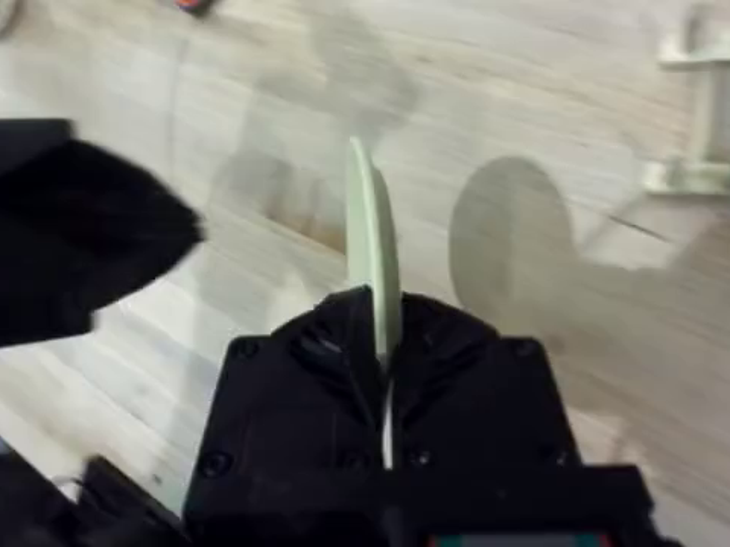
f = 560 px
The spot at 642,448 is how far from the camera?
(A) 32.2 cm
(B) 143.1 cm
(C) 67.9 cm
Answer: A
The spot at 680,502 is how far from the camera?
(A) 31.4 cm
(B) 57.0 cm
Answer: A
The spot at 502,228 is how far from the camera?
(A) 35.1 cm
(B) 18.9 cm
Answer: A
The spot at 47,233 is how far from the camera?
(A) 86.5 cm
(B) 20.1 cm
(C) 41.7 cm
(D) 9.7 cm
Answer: B
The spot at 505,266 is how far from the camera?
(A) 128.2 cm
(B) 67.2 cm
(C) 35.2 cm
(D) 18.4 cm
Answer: C
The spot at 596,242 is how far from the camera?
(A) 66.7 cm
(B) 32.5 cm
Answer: B
